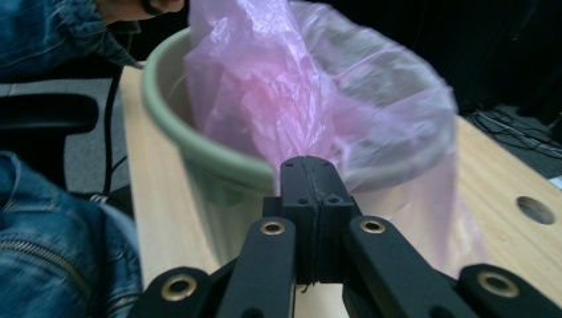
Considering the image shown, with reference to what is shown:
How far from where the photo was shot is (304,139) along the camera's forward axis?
0.144 m

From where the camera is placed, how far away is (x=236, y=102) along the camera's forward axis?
0.160 meters

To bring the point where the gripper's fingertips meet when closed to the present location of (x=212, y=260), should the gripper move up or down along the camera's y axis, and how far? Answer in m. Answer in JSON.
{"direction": "down", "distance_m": 0.101}

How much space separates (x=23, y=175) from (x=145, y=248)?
0.135 m

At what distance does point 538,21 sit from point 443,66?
1.473 feet

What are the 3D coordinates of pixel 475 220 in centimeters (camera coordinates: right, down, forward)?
(26.3, 8.3, 38.6)

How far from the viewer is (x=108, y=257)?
0.312 meters

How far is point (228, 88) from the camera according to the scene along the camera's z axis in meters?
0.163

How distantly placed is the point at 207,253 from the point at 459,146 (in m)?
0.456

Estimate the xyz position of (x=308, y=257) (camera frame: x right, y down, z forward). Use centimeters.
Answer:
(0.8, 2.8, 8.0)

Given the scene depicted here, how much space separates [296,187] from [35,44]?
1.341 ft

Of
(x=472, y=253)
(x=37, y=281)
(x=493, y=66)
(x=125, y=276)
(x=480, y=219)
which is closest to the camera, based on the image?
(x=37, y=281)

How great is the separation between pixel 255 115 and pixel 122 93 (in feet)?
1.454

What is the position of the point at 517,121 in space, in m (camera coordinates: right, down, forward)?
(1.546, -0.246, 1.864)

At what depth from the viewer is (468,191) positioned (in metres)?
0.425

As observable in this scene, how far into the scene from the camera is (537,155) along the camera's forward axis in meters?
1.636

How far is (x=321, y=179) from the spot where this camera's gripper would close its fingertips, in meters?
0.019

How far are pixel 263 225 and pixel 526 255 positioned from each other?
43.4 cm

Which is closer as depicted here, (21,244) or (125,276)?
(21,244)

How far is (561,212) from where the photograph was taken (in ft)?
1.368

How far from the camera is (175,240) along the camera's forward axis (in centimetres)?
31.6

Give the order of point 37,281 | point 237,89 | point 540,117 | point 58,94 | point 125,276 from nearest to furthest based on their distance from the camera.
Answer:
point 237,89, point 37,281, point 125,276, point 58,94, point 540,117

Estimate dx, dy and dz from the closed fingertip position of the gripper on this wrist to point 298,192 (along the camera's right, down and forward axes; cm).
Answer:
(-0.3, 0.4, -2.6)

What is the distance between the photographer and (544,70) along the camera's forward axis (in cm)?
178.1

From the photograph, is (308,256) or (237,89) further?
(237,89)

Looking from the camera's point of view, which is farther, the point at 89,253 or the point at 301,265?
the point at 89,253

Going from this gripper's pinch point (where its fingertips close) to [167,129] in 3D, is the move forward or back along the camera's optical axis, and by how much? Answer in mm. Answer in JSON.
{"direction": "forward", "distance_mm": 37}
